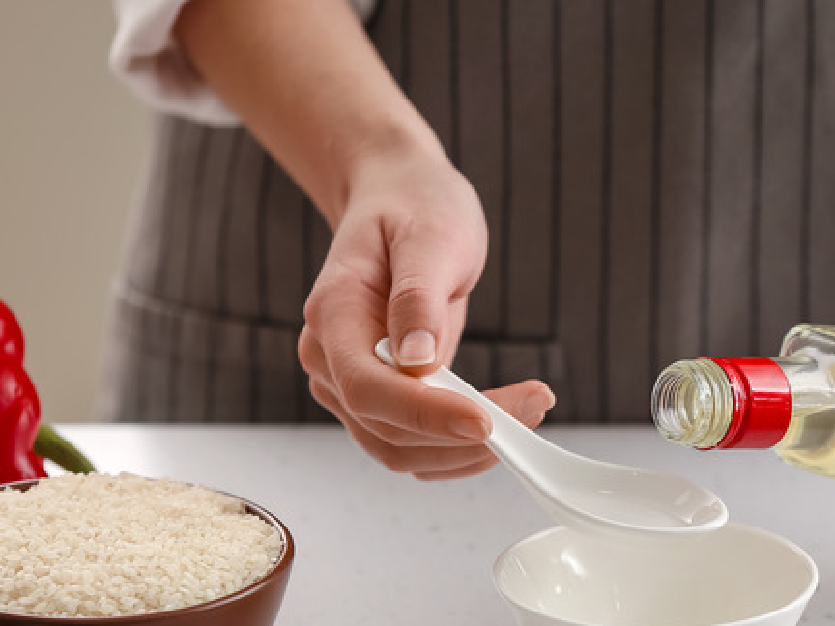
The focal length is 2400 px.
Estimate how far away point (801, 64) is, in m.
1.151
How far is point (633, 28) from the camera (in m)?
1.136
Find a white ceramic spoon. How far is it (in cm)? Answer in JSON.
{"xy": [586, 478], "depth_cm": 82.2}
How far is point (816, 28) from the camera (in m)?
1.146
